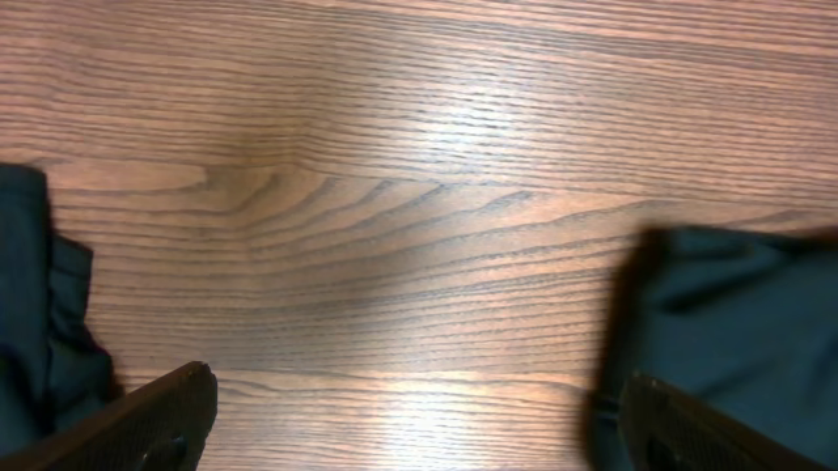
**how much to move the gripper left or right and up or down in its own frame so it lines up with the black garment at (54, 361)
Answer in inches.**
Left 8.0 in / down 3.7 in.

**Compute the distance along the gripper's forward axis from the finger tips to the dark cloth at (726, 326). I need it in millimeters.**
149 mm.

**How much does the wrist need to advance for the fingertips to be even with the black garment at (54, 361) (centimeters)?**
10.8 cm.

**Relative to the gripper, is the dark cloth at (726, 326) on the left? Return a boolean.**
False

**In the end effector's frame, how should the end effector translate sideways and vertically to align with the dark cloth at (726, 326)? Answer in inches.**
Right 7.8 in / down 3.9 in.

